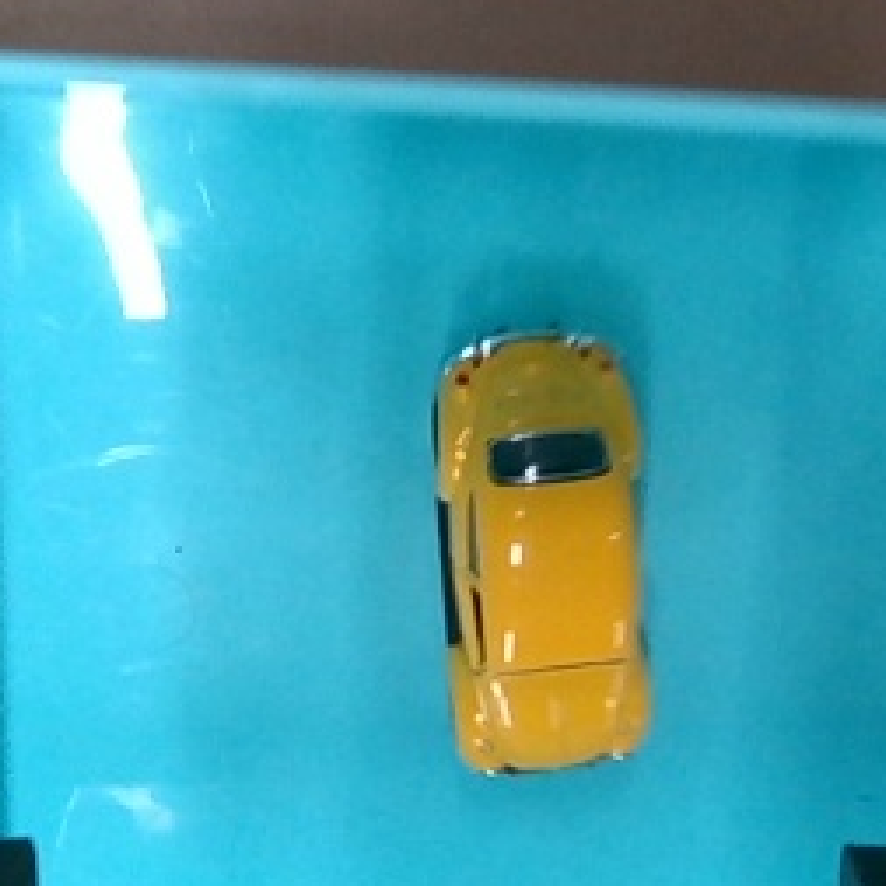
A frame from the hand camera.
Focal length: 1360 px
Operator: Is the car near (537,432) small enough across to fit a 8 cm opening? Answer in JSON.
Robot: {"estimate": true}
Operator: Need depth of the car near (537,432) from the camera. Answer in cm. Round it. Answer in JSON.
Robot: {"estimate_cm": 28}
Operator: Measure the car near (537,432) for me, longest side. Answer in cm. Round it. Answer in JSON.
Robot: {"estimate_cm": 10}
